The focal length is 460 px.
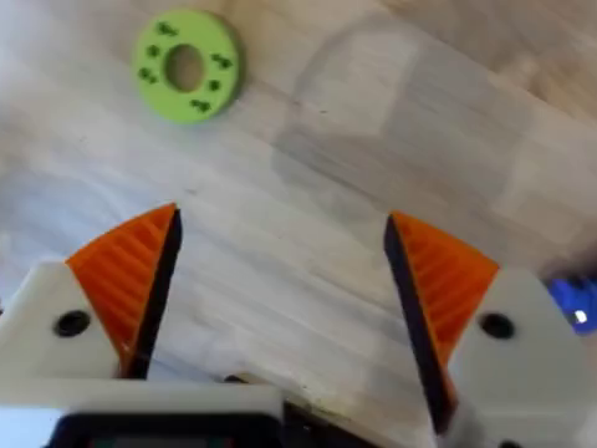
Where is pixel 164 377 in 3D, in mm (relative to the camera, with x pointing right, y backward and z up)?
(-151, -508, -173)

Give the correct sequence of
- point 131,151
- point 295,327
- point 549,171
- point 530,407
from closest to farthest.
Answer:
point 530,407
point 549,171
point 131,151
point 295,327

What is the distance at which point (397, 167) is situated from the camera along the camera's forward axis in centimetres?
39.1

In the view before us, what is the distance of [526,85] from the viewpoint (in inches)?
14.07

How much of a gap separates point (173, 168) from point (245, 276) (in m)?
0.125

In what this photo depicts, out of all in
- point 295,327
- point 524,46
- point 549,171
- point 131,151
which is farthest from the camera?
point 295,327

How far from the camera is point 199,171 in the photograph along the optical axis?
1.358ft

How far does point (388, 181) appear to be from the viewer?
1.301ft

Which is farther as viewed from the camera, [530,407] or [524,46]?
[524,46]

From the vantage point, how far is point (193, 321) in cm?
47.4

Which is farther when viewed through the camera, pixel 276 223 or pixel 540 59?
pixel 276 223

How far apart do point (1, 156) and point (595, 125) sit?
52.6 centimetres

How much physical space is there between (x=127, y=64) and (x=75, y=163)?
0.366 ft

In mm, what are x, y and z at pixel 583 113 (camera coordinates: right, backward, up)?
(218, -360, 85)

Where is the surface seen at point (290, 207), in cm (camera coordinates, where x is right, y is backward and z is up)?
(-0.8, -41.6, 1.5)

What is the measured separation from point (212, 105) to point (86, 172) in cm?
15.3

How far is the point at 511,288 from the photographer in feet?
0.559

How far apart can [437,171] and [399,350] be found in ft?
0.598

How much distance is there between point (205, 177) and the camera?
415mm

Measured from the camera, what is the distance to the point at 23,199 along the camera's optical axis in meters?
0.448

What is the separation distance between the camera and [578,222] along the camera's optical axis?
390 mm

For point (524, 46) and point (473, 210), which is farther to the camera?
point (473, 210)

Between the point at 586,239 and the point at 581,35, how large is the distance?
0.536 feet
